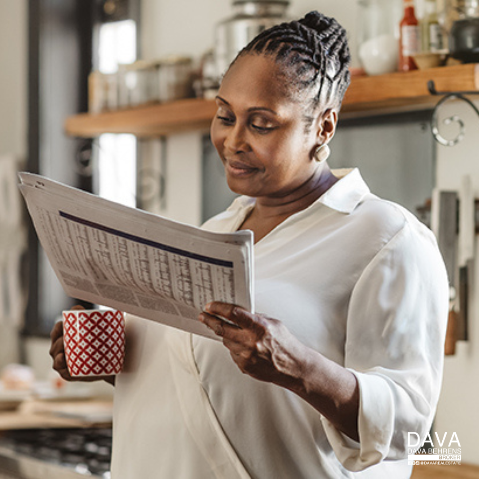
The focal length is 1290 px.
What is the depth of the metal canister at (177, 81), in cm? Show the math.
Opposite edges: (175, 57), (175, 100)
Real span ≈ 10.6 cm
Span in the image = 100 - 57 = 43 px
Distance from the camera = focal length * real span / span in the image = 1290 * 10.6 / 43 = 318.0 cm
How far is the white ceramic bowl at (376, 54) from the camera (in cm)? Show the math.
Opposite edges: (378, 35), (378, 74)
Real span ≈ 7.8 cm
Span in the image = 74 - 35 = 39 px
Distance from the camera = focal length * real span / span in the image = 1290 * 7.8 / 39 = 258.0 cm
